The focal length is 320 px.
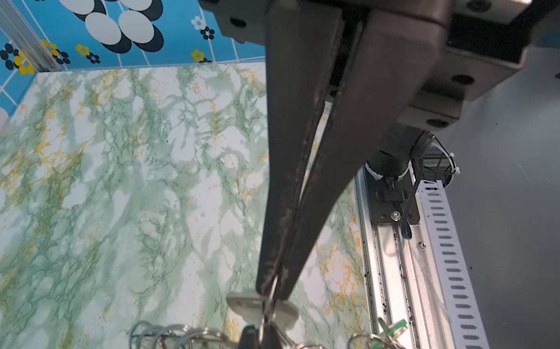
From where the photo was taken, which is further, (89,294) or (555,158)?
(555,158)

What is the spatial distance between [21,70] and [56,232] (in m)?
0.438

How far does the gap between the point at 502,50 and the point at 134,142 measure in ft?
1.973

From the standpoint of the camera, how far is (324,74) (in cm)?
8.1

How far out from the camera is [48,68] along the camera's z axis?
2.414ft

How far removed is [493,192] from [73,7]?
0.862 m

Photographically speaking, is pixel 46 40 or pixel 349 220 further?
pixel 46 40

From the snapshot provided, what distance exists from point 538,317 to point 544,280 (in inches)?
1.93

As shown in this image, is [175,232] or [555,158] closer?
[175,232]

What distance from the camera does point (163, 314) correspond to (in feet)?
1.434

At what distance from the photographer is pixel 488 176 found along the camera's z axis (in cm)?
52.5

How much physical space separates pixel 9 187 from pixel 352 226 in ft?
2.013

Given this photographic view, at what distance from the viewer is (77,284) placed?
459 mm

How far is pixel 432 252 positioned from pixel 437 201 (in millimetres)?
79

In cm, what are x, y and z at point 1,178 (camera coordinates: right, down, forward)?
(-52.5, 0.6, 55.5)

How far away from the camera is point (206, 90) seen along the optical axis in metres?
0.648

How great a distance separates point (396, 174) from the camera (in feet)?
1.650

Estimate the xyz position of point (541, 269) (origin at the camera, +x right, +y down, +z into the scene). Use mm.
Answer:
(347, 118, 455)

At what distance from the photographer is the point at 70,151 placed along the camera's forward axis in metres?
0.583

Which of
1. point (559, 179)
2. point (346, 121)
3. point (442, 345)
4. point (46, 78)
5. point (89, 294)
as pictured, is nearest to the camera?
point (346, 121)

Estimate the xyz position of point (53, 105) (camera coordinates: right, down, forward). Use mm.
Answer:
(-494, -143, 645)

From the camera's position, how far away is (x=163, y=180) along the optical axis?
545 millimetres

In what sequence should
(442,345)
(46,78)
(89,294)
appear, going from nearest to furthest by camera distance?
(442,345) < (89,294) < (46,78)
